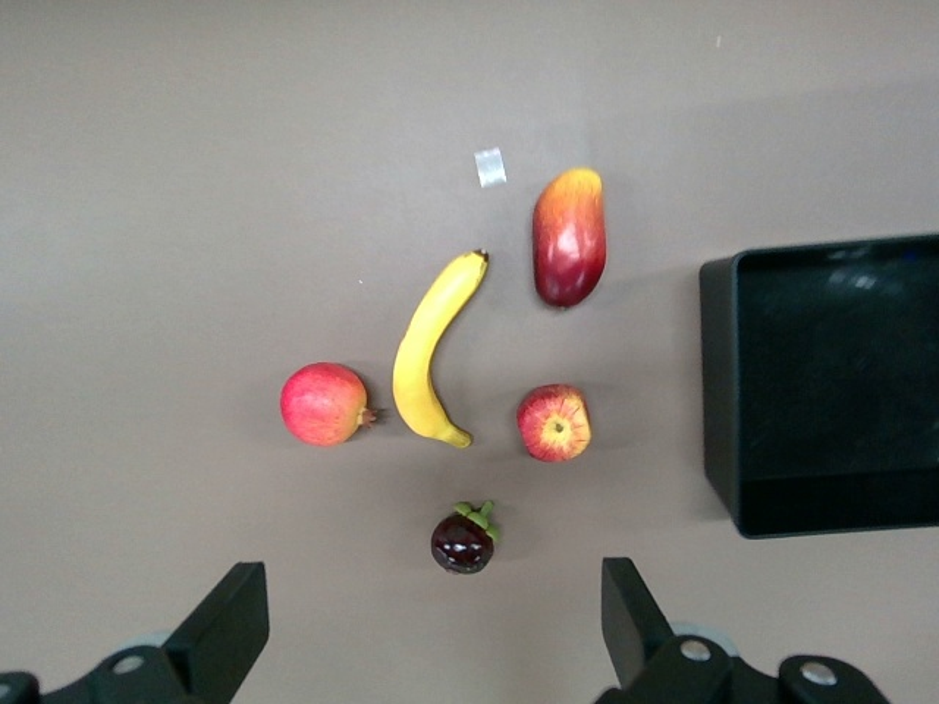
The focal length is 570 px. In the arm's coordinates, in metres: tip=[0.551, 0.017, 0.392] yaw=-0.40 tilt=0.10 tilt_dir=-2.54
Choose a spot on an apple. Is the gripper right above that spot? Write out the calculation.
Apple: pixel (552, 417)
Where the gripper would land: (484, 353)
Offset right in the picture ≈ 0.061 m
Offset up in the picture ≈ -0.049 m
Picture right, in the arm's axes = (cos(yaw), sin(yaw)) = (cos(-0.40), sin(-0.40)) = (0.921, -0.389)
Picture up, in the arm's axes = (-sin(yaw), cos(yaw)) = (0.389, 0.921)
Move = offset right × picture right + offset up × picture up = 0.061 × (0.921, -0.389) + (-0.049) × (0.389, 0.921) = (0.037, -0.069) m
Goal = tip + move = (0.551, 0.017) + (0.037, -0.069) = (0.588, -0.052) m
Length of the move = √(0.037² + (-0.069)²) = 0.078 m
Lined up (within 0.02 m)? 0.078 ≥ 0.02, so no
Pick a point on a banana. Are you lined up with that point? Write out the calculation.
Banana: pixel (458, 282)
Where the gripper would land: (484, 353)
Offset right in the picture ≈ -0.021 m
Offset up in the picture ≈ 0.070 m
Picture right, in the arm's axes = (cos(yaw), sin(yaw)) = (cos(-0.40), sin(-0.40)) = (0.921, -0.389)
Picture up, in the arm's axes = (-sin(yaw), cos(yaw)) = (0.389, 0.921)
Move = offset right × picture right + offset up × picture up = -0.021 × (0.921, -0.389) + 0.070 × (0.389, 0.921) = (0.008, 0.073) m
Goal = tip + move = (0.551, 0.017) + (0.008, 0.073) = (0.559, 0.090) m
Length of the move = √(0.008² + 0.073²) = 0.073 m
Lined up (within 0.02 m)? 0.073 ≥ 0.02, so no
